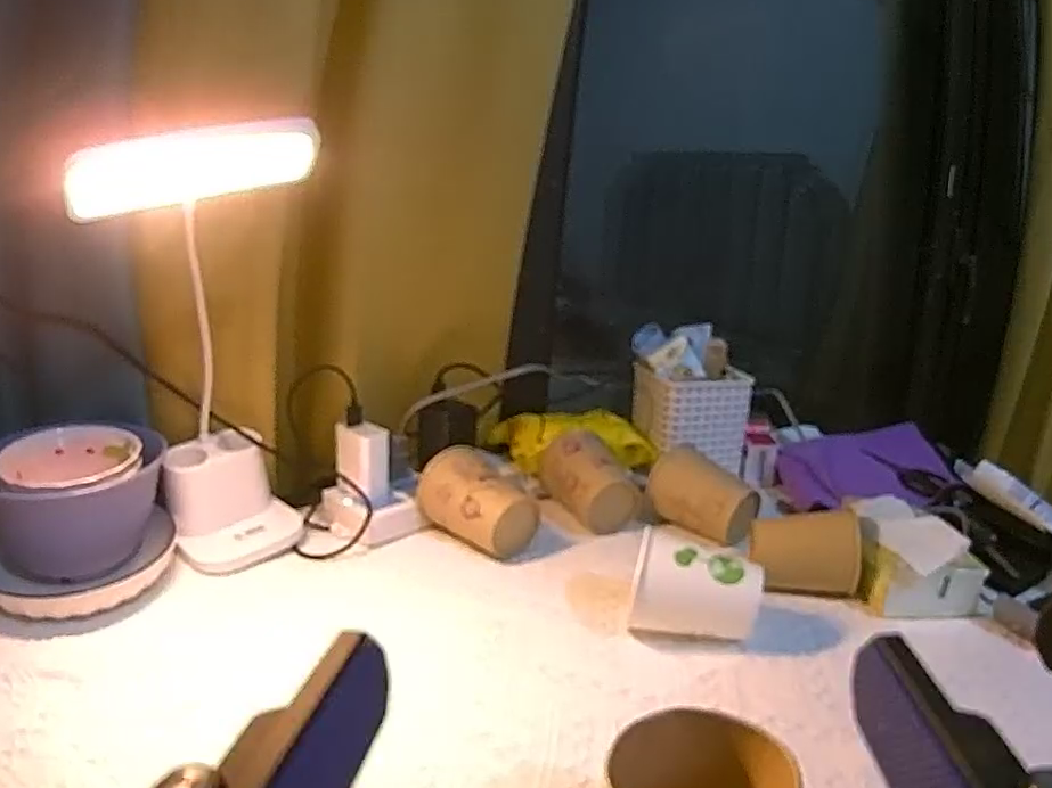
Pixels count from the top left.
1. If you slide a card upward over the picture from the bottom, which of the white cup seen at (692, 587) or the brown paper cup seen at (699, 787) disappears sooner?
the brown paper cup
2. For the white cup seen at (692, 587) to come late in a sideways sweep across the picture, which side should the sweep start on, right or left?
left
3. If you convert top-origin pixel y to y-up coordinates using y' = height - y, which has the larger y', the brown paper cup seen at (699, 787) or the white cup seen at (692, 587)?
the white cup
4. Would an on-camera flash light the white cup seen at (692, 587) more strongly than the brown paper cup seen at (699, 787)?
no
